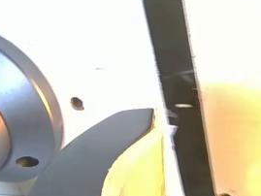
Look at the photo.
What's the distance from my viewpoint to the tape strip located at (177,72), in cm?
19.3 cm
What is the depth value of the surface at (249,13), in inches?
6.6 in
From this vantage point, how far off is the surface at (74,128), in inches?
9.1 in
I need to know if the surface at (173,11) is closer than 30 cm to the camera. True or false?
true
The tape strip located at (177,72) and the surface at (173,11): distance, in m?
0.030 m
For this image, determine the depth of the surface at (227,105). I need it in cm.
19.1 cm
